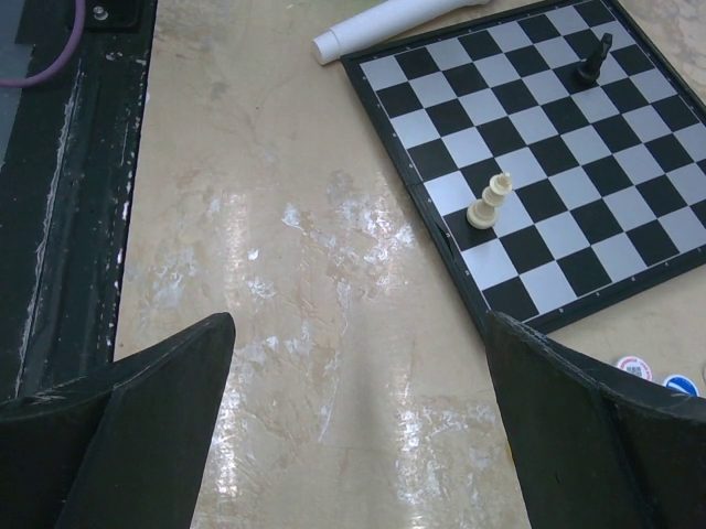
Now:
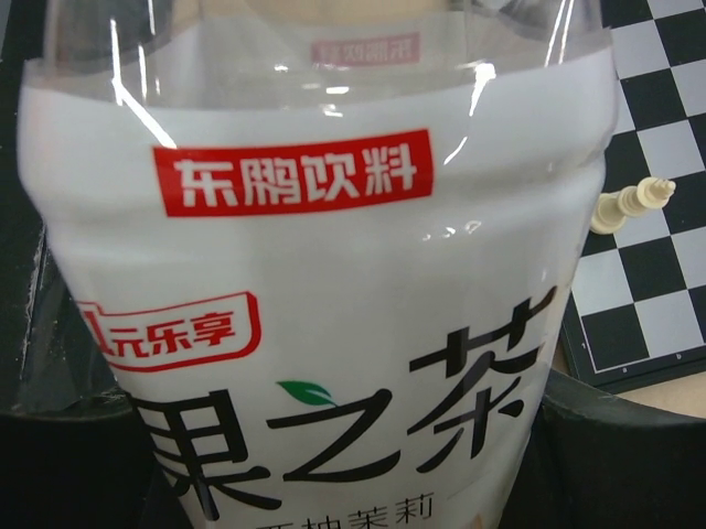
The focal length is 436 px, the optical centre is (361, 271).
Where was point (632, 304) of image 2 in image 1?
[518, 276]
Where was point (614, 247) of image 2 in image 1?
[495, 237]
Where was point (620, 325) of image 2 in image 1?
[512, 292]
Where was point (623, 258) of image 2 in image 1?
[504, 244]
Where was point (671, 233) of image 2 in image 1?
[534, 222]
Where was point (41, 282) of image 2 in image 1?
[34, 328]
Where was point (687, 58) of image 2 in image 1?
[517, 109]
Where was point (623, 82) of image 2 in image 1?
[478, 127]
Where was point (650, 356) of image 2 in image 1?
[540, 313]
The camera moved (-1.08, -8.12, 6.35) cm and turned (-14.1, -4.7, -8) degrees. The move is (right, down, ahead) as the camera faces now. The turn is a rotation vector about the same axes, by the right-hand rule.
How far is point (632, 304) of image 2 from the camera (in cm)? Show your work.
In image 1: (518, 276)
Lens distortion: small
With the camera's turn undone = (518, 276) rotated by (14.1, 4.7, 8) degrees = (569, 191)
Shift in y = 191 − 304 = -113 px
Pixels from centre = 191 − 271 = -80 px
Depth = (focal length × move down − pixels from centre × move ahead) ÷ shift = (436 × (-8.12) − (-80) × 6.35) ÷ (-113) = (-3540.32 − (-508)) ÷ (-113) = -3032.32 ÷ (-113) = 26.8 cm
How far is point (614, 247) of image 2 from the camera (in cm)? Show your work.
In image 1: (495, 237)
Lens distortion: small
With the camera's turn undone = (495, 237) rotated by (14.1, 4.7, 8) degrees = (554, 146)
Shift in y = 146 − 247 = -101 px
Pixels from centre = 146 − 271 = -125 px
Depth = (focal length × move down − pixels from centre × move ahead) ÷ shift = (436 × (-8.12) − (-125) × 6.35) ÷ (-101) = (-3540.32 − (-793.75)) ÷ (-101) = -2746.57 ÷ (-101) = 27.2 cm
